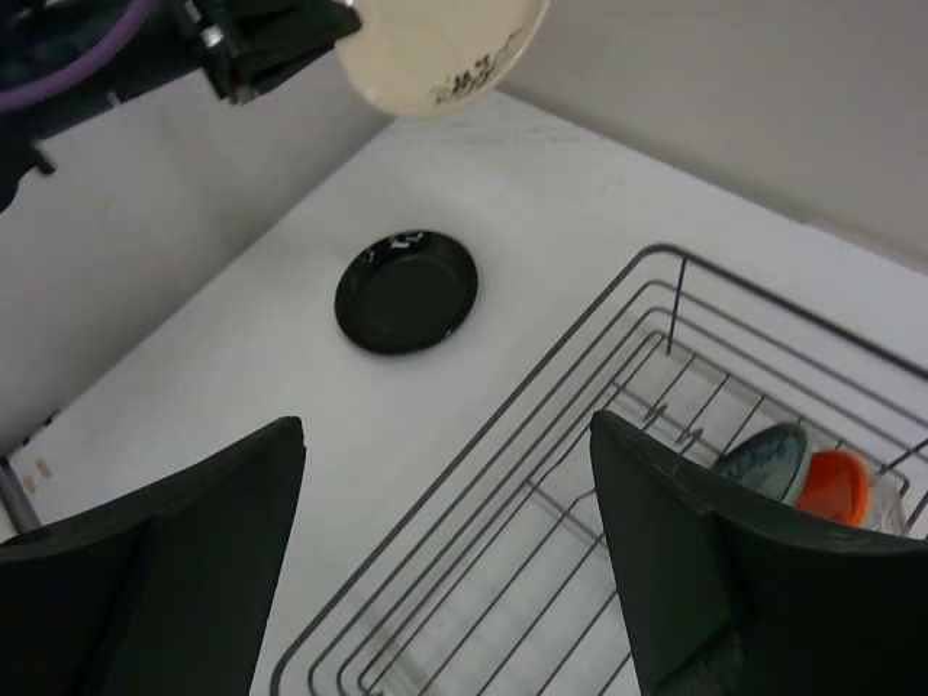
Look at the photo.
Input: left or right: which way must the orange plate at column 835, row 492 be moved to line up with the gripper?
Output: left
Input: Which direction, right or left, gets the orange plate at column 835, row 492 over to the cream plate at column 424, row 57?
Output: left
Input: Relative to the dish rack at column 485, row 595, which way is the orange plate at column 835, row 492 in the photo: right or left?
Output: right
